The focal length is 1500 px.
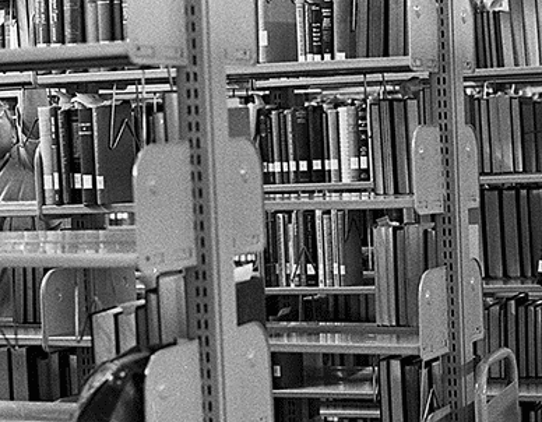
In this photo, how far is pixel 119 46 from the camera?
9.33 ft

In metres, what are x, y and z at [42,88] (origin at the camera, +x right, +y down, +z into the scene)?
(-0.78, -0.42, 5.10)

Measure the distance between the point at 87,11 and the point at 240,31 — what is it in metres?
1.00

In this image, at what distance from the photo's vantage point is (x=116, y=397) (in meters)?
2.87

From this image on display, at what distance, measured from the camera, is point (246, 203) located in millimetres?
3117

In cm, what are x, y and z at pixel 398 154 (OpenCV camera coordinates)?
(41, -18, 481)

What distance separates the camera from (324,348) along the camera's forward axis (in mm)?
4680

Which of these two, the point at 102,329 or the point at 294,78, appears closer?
the point at 102,329

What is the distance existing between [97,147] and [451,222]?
1.03 m

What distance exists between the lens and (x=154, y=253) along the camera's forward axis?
2859mm

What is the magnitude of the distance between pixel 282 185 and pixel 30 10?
1039 millimetres

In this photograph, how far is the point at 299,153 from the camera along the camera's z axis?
5147 mm

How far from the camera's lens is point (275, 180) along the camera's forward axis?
5.19 meters

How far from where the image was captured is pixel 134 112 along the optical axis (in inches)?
168

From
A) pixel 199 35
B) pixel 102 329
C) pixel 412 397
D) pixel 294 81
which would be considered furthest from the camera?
pixel 294 81

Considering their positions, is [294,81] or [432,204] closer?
[432,204]

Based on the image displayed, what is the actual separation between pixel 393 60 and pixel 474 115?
1580 mm

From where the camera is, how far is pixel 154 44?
287 centimetres

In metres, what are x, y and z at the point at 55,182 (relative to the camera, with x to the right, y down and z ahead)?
(-0.64, -0.09, 4.46)

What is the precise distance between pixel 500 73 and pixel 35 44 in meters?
1.72

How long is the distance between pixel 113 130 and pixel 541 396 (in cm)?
216

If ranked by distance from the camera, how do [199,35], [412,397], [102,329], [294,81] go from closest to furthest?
[199,35]
[102,329]
[412,397]
[294,81]

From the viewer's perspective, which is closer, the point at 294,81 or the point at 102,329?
the point at 102,329
